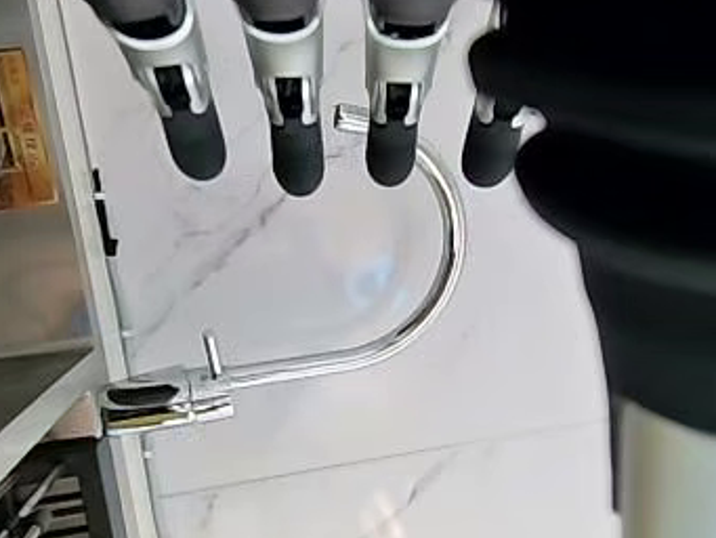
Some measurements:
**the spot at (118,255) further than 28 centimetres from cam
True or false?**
True

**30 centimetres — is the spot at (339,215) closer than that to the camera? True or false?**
False

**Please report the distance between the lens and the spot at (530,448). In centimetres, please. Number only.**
69.7

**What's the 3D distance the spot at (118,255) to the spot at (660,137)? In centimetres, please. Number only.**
61.9

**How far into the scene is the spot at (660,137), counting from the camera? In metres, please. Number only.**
0.051

